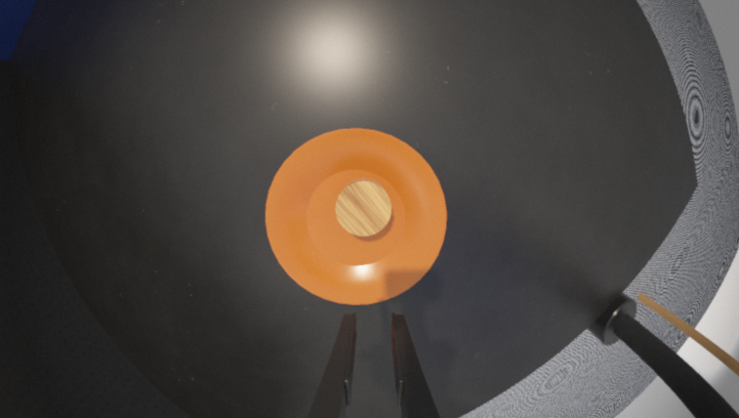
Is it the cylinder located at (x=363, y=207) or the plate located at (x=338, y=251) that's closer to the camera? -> the cylinder
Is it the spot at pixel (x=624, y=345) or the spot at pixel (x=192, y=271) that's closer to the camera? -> the spot at pixel (x=192, y=271)
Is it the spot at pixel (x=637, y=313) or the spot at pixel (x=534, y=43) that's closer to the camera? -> the spot at pixel (x=534, y=43)
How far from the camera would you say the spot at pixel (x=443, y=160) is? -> 0.244 m
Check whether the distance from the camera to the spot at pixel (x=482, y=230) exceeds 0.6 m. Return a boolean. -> false
